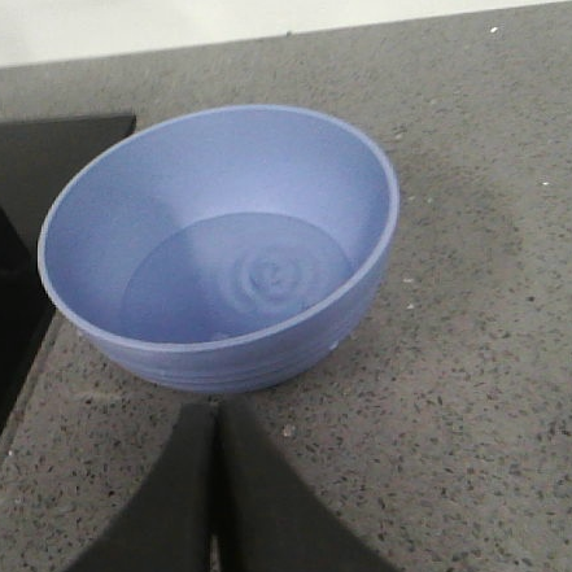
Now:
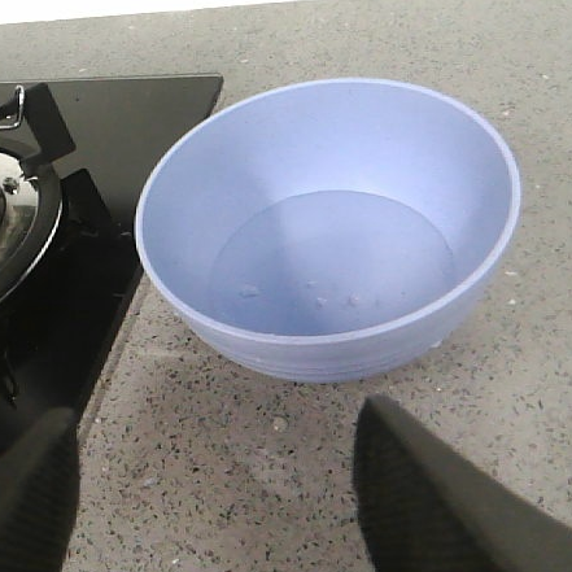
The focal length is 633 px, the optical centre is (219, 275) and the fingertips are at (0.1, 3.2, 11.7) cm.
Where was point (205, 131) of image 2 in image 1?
[108, 160]
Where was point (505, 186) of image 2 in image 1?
[386, 194]
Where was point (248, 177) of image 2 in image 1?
[155, 203]
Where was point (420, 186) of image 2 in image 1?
[320, 203]
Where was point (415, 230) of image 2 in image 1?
[316, 243]
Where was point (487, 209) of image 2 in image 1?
[374, 217]
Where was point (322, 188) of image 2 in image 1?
[229, 212]
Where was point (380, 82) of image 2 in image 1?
[273, 107]
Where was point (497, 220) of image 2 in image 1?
[381, 225]
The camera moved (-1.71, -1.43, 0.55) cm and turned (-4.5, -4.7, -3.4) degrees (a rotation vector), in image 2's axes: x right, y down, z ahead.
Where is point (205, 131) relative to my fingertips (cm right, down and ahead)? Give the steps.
In image 1: (108, 160)
Lens distortion: small
With the camera's turn undone = (108, 160) rotated by (4.5, 4.7, 3.4) degrees = (168, 104)
Parallax in x = 168 - 205 = -37 px
Pixels from centre = 168 - 219 = -51 px
Depth = (focal length · move right - pixels from centre · move ahead) / parallax = (633 · (-1.71) - (-51) · 0.55) / (-37) = (-1082.43 - (-28.05)) / (-37) = -1054.38 / (-37) = 28.5 cm
Right of the camera = (x - centre x) · depth / focal length = (205 - 219) · 28.5 / 633 = -0.6 cm
Down from the camera = (y - centre y) · depth / focal length = (131 - 275) · 28.5 / 633 = -6.5 cm
Offset = (right, down, depth) - fingertips = (-0.6, -6.5, 28.5) - (0.1, 3.2, 11.7) = (-0.7, -9.7, 16.8) cm
Is that point where the fingertips would close? no
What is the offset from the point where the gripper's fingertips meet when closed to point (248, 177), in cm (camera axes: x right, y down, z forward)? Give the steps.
In image 1: (155, 203)
Lens distortion: small
With the camera's turn undone = (155, 203) rotated by (4.5, 4.7, 3.4) degrees = (213, 150)
Parallax in x = 213 - 248 = -35 px
Pixels from centre = 213 - 219 = -6 px
Depth = (focal length · move right - pixels from centre · move ahead) / parallax = (633 · (-1.71) - (-6) · 0.55) / (-35) = (-1082.43 - (-3.3)) / (-35) = -1079.13 / (-35) = 30.8 cm
Right of the camera = (x - centre x) · depth / focal length = (248 - 219) · 30.8 / 633 = 1.4 cm
Down from the camera = (y - centre y) · depth / focal length = (177 - 275) · 30.8 / 633 = -4.8 cm
Offset = (right, down, depth) - fingertips = (1.4, -4.8, 30.8) - (0.1, 3.2, 11.7) = (1.3, -8.0, 19.1) cm
Is that point where the fingertips would close? no
